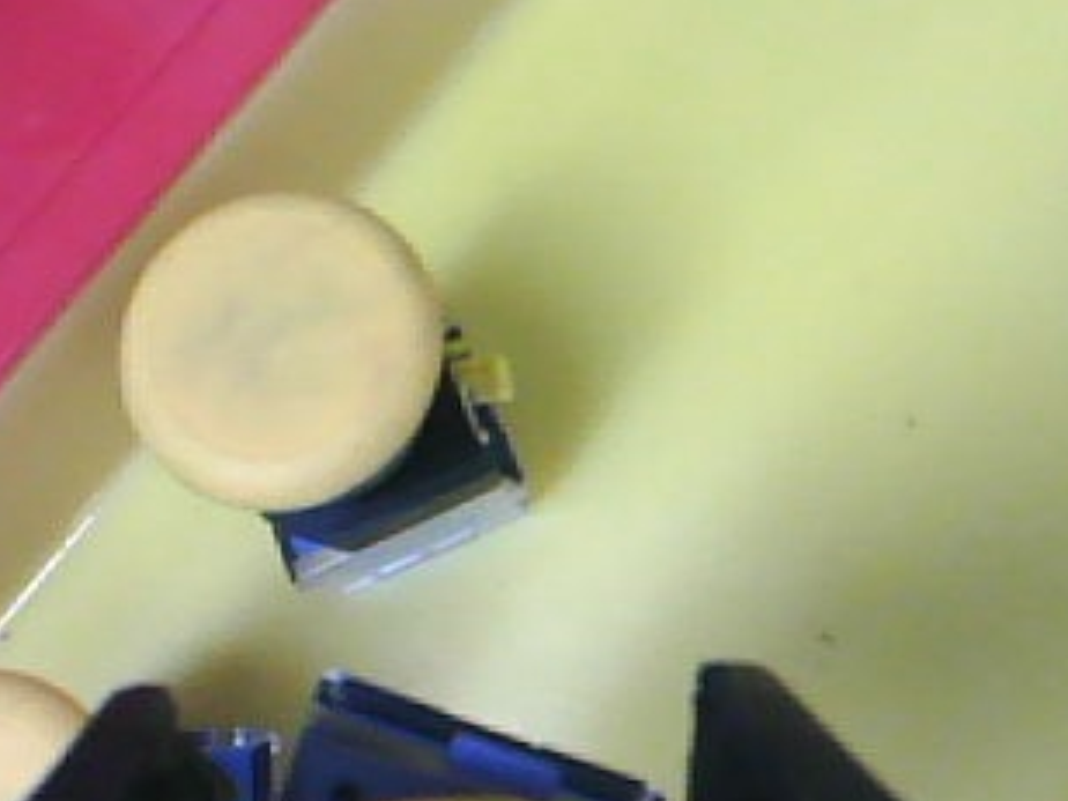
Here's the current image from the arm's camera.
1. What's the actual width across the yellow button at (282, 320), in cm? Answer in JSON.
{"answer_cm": 3.7}
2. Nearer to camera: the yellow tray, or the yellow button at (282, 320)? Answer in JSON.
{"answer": "yellow button"}
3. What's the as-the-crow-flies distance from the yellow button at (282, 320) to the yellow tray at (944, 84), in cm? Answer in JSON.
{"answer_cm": 12.5}
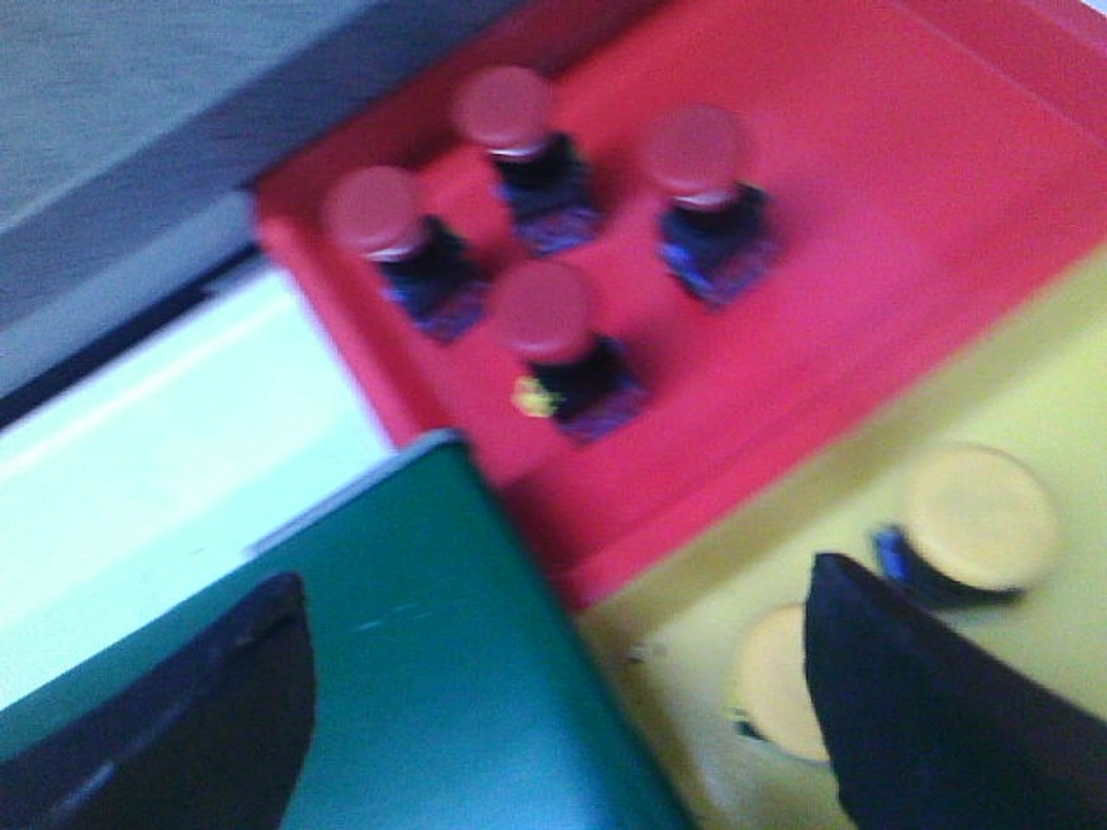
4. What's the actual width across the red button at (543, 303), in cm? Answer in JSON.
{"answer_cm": 3.2}
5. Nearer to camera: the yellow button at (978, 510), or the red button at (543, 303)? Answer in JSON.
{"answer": "yellow button"}
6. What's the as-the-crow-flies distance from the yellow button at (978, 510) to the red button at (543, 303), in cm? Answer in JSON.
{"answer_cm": 14.1}
